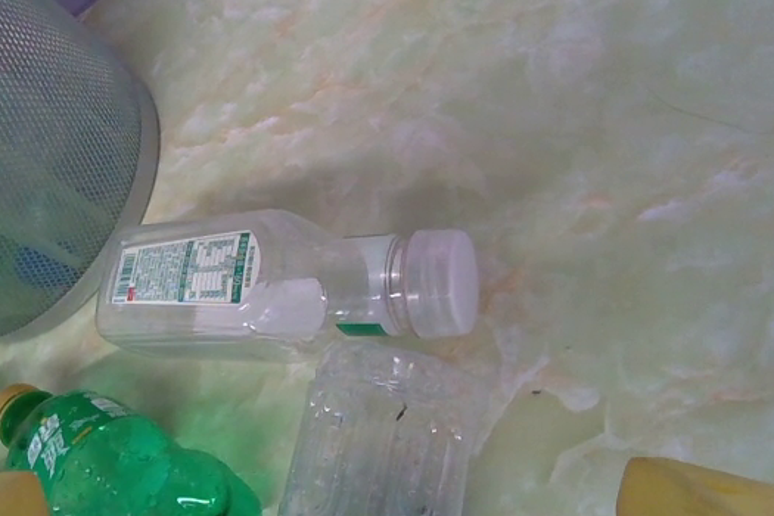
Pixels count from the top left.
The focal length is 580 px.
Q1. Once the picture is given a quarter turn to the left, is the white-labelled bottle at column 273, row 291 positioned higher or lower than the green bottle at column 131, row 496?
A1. Higher.

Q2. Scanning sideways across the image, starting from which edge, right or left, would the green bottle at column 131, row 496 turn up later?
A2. Right.

